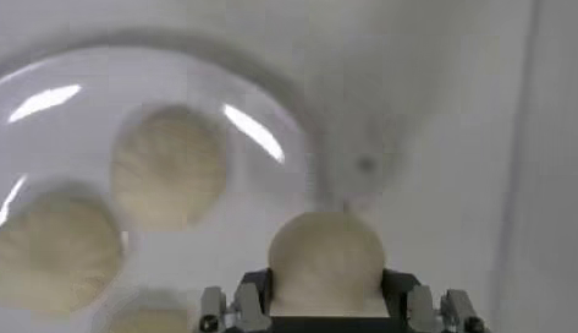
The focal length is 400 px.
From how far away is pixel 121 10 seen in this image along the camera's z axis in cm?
35.6

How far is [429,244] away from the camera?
1.172 ft

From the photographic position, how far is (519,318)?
0.312 meters

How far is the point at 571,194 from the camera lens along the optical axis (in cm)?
31.0

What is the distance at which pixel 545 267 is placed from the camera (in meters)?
0.308

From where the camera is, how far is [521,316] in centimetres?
31.2

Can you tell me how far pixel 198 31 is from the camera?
1.157ft

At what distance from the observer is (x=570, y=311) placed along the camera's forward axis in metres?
0.285
